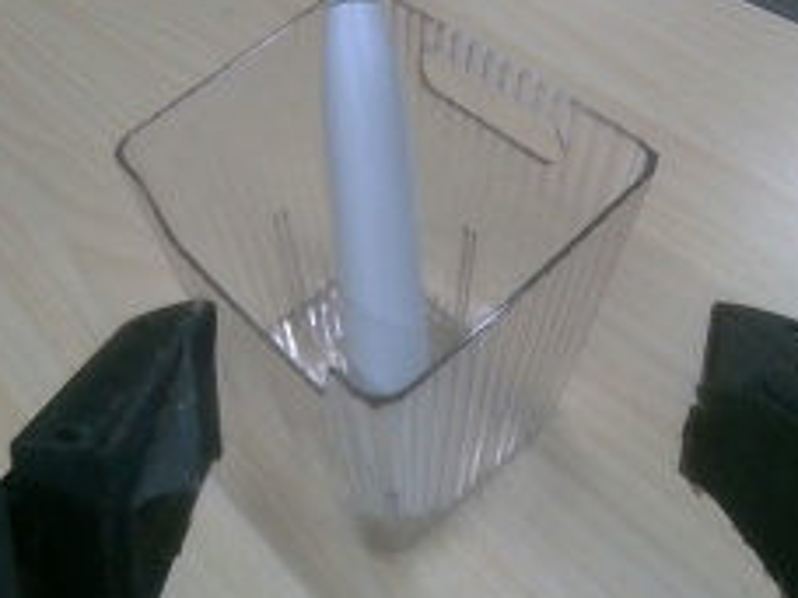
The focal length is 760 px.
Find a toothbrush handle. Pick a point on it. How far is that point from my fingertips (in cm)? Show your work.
Where the fingertips would meet: pixel (447, 341), depth ≈ 11.2 cm
Toothbrush handle: pixel (376, 229), depth ≈ 21.2 cm
Ahead = object depth − fingertip depth = 21.2 − 11.2 = 10.0 cm
Right of the fingertips ≈ -1.2 cm
Down from the fingertips ≈ -2.5 cm
Total distance = √(ahead² + right² + down²) = √(10.0² + (-1.2)² + (-2.5)²) = 10.4 cm
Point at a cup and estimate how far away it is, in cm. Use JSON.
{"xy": [523, 229], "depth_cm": 22.9}
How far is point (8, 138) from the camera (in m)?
0.36
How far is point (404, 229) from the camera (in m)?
0.21
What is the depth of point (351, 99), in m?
0.21
